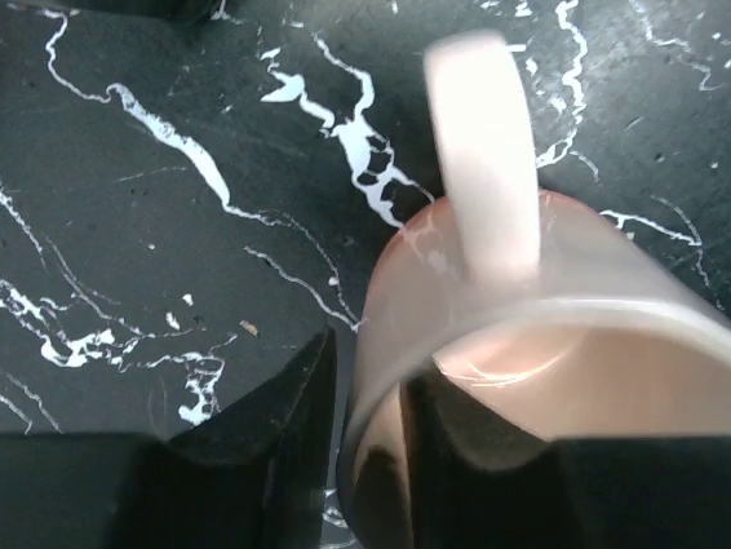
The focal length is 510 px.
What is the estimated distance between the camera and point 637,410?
5.21 inches

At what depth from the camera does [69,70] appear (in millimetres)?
152

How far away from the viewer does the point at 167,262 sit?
0.178 meters

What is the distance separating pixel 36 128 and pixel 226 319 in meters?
0.086

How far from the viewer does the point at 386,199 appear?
0.542 feet

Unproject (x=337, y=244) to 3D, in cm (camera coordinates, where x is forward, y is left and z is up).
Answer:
(17.3, 0.9, 1.0)

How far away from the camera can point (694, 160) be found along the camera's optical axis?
156mm

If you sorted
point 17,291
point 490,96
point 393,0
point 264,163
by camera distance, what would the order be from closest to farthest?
1. point 490,96
2. point 393,0
3. point 264,163
4. point 17,291

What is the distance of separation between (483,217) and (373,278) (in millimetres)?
85

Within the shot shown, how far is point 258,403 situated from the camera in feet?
0.300

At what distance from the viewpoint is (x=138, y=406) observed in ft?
0.672

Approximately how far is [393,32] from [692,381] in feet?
0.387

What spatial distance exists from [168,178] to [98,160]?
0.023 m

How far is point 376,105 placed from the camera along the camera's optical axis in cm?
15.3

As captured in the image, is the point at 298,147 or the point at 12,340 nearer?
the point at 298,147

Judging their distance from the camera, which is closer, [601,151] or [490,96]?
[490,96]

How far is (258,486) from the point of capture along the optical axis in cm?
5.8

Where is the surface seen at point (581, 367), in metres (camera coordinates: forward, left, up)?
(0.162, -0.070, -0.030)

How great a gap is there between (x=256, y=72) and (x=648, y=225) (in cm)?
13.4

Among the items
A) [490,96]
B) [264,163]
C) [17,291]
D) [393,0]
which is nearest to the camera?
[490,96]

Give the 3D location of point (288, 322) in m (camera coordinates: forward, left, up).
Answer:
(0.186, 0.028, -0.018)

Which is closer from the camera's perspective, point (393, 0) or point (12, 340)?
point (393, 0)

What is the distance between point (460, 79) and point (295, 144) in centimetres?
8.8
